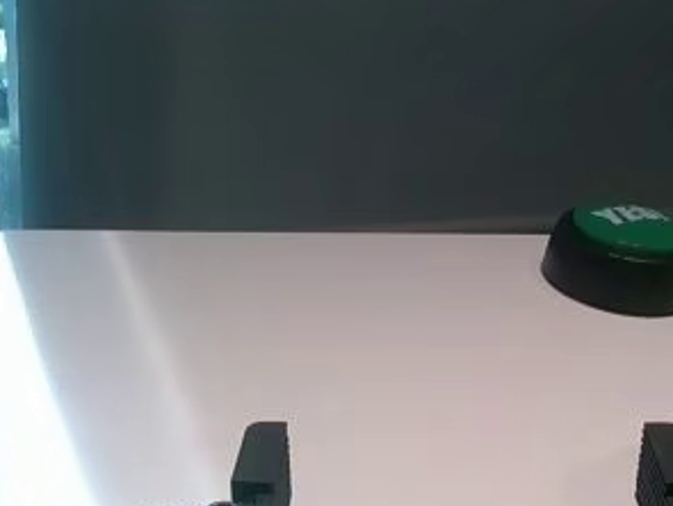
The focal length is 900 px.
<question>Please compare the surface at (414, 135) and the round green button seen at (623, 254) and say which is nearer to the camera.
1) the round green button seen at (623, 254)
2) the surface at (414, 135)</question>
<answer>1) the round green button seen at (623, 254)</answer>
<question>Between the round green button seen at (623, 254) and the surface at (466, 188), what's the distance?
1) 120.8 cm
2) 66.8 cm</question>
<answer>2) 66.8 cm</answer>
<question>Which has the larger distance to the camera, the surface at (206, 256) or the surface at (466, 188)?
1) the surface at (206, 256)
2) the surface at (466, 188)</question>
<answer>2) the surface at (466, 188)</answer>
<question>Tell me how far it is between the surface at (117, 28) and the surface at (398, 463).
1) 70.7 cm
2) 147.0 cm</question>
<answer>1) 70.7 cm</answer>
<question>Where along the depth axis is the surface at (391, 372), counting from the camera?
1) 39.7 cm
2) 18.3 cm</question>
<answer>1) 39.7 cm</answer>
<question>please estimate depth for the surface at (117, 28)
1) 199.7 cm
2) 42.8 cm
3) 92.5 cm
4) 431.1 cm</question>
<answer>3) 92.5 cm</answer>
<question>Depth reading at the surface at (398, 463)?
1) 33.8 cm
2) 15.6 cm
3) 73.5 cm
4) 159.9 cm</question>
<answer>1) 33.8 cm</answer>
